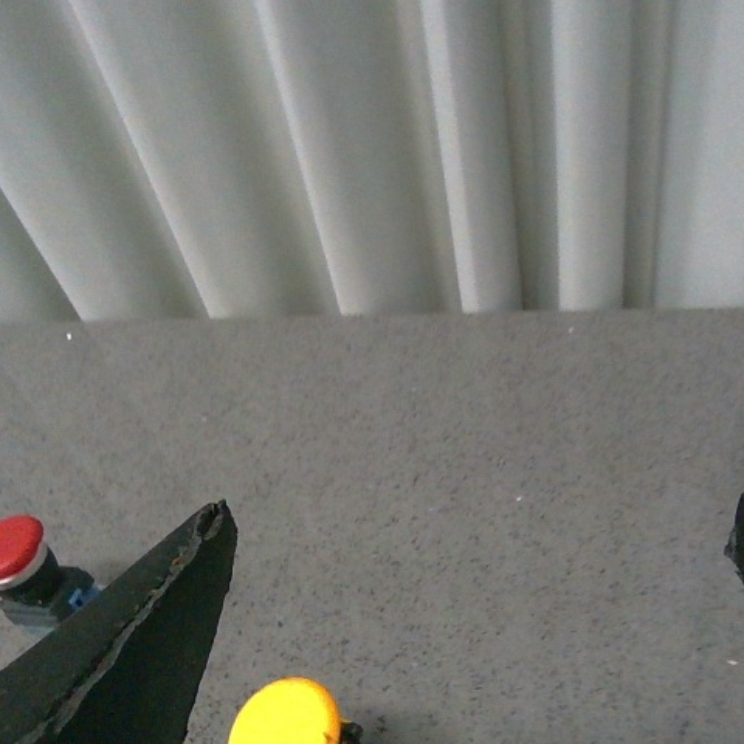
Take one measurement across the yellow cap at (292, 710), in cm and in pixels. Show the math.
True size ≈ 3.5 cm
Edges: (241, 710), (337, 710)
Apparent size = 337 - 241 = 96 px
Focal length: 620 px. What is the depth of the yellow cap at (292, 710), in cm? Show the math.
Depth = focal length × true size / apparent size = 620 × 3.5 / 96 = 22.6 cm
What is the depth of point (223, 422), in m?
0.480
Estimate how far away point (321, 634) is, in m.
0.323
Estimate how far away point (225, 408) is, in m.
0.494
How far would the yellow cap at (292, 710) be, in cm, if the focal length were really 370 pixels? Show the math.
Depth = focal length × true size / apparent size = 370 × 3.5 / 96 = 13.5 cm
